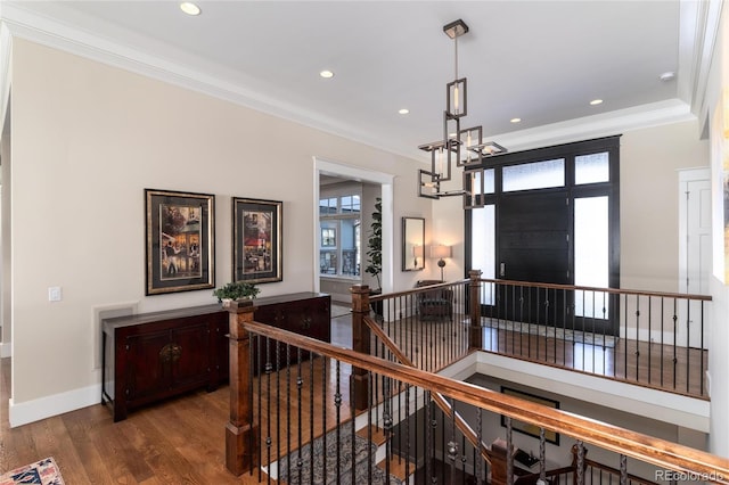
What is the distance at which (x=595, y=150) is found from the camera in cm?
558

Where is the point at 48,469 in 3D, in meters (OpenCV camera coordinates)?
(-2.12, 1.53, 2.36)

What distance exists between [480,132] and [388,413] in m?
2.54

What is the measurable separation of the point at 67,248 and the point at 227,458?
2313 millimetres

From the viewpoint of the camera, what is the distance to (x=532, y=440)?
5766 millimetres

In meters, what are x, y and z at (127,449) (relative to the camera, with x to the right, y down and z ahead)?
(-1.75, 1.53, 2.59)

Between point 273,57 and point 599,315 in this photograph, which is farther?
point 599,315

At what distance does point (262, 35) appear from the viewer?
10.7ft

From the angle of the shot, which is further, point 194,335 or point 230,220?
point 230,220

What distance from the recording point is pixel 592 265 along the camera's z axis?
5.59 meters

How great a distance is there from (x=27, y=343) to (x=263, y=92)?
3.44 meters

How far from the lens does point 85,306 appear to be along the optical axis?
10.5 ft

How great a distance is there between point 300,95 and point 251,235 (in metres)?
1.90

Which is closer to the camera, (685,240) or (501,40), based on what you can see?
(501,40)

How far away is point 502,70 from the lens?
390 cm

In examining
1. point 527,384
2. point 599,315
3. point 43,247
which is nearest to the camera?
point 43,247

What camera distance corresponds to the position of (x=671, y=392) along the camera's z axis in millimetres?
3609

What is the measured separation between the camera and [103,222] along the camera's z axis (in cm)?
328

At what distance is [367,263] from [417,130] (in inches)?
134

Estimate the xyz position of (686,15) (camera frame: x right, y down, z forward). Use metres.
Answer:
(2.71, -1.92, 2.96)

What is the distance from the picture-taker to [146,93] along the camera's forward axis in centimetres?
353

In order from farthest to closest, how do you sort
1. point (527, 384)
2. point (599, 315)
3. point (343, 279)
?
point (343, 279), point (599, 315), point (527, 384)

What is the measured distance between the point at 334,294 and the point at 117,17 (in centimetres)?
700
